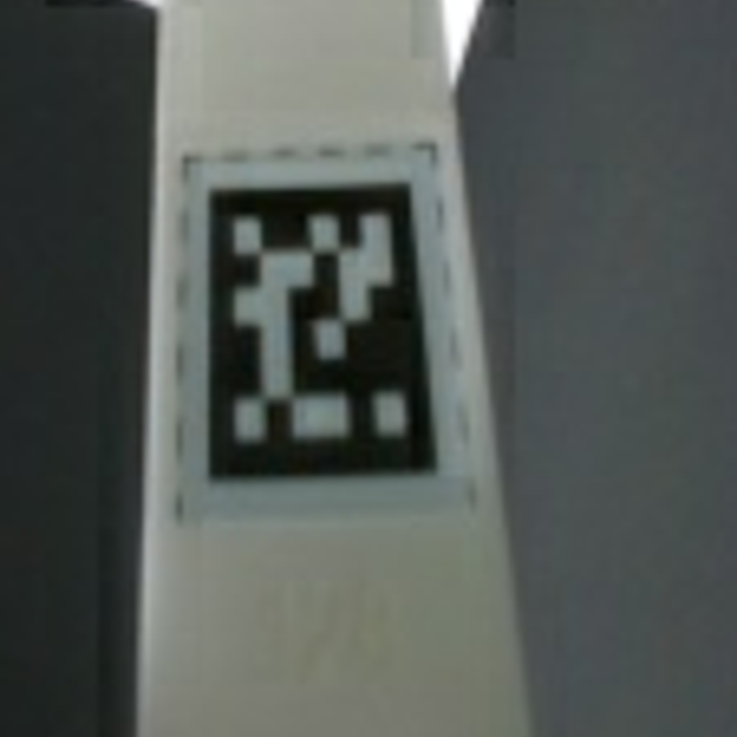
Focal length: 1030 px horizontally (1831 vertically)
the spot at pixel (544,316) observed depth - 26.7 centimeters
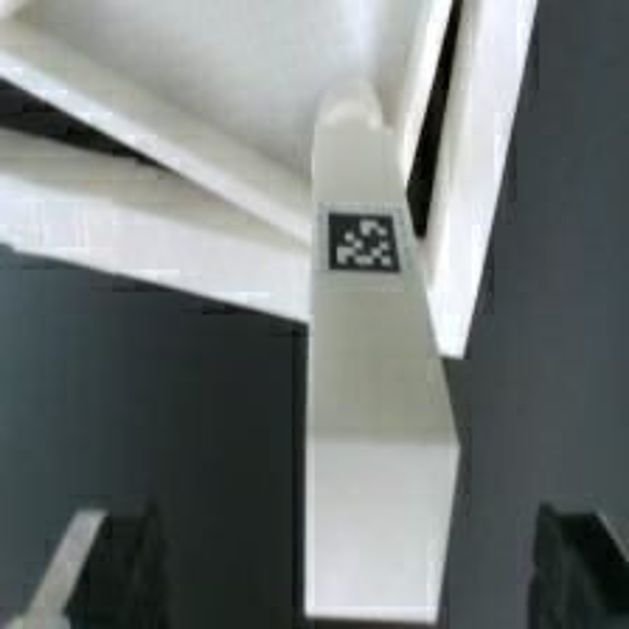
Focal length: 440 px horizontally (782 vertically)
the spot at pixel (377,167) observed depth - 15.7 centimeters
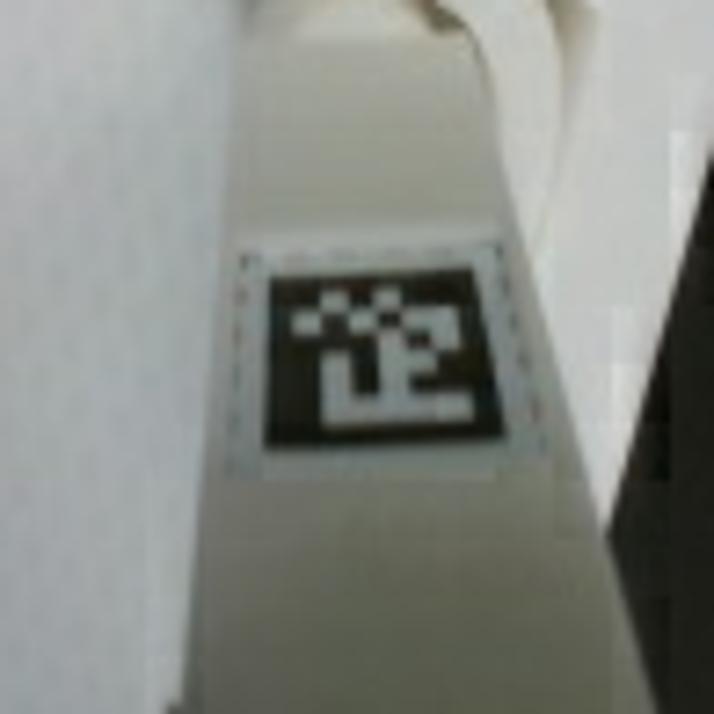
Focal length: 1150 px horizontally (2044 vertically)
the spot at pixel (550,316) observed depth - 16.6 centimeters
